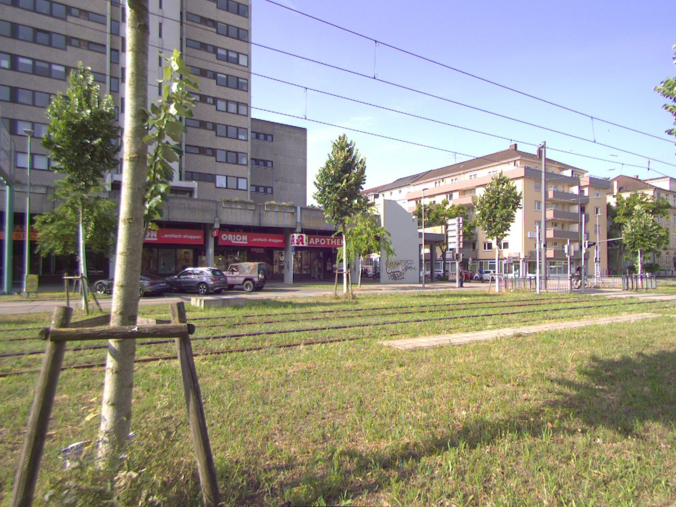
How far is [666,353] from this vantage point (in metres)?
6.35

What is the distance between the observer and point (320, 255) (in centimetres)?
4656

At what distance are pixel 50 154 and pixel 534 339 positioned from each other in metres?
13.5

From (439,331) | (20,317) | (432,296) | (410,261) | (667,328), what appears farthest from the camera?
(410,261)

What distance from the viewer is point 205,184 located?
149 feet

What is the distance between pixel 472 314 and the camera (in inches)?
457

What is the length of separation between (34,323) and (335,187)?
445 inches

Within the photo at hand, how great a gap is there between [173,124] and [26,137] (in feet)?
147

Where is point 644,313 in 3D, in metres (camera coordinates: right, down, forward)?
(8.44, 1.60, 11.58)

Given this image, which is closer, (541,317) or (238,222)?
(541,317)

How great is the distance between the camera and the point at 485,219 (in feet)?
77.3

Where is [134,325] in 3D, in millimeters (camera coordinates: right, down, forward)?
(-4565, 1552, 9264)

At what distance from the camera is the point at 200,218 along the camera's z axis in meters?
32.2

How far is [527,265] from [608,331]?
59897 mm

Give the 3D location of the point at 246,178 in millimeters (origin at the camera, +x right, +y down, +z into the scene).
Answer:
(-10489, -8266, 47760)

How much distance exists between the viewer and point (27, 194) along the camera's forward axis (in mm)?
26466

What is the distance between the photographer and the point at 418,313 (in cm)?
1161

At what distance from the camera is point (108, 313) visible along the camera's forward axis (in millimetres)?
11281

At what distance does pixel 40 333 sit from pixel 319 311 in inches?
270

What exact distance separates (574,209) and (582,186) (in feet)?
15.1

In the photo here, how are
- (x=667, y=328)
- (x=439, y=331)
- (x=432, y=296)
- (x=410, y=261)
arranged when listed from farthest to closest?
(x=410, y=261) → (x=432, y=296) → (x=667, y=328) → (x=439, y=331)

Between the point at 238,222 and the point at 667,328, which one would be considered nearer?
the point at 667,328
